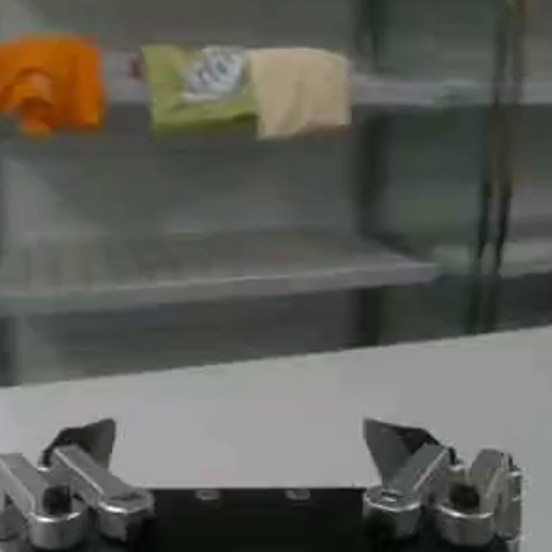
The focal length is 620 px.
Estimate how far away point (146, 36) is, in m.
1.422
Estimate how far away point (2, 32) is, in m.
1.341
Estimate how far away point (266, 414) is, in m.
0.515
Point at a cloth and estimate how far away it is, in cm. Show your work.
Pixel: (42, 68)
Edge pixels: (44, 38), (44, 133)
Span in the image = 133 − 38 = 95 px
Physical span ≈ 15.2 cm
Distance = focal length × physical span ÷ span in the image = 620 × 15.2 ÷ 95 = 99.2 cm
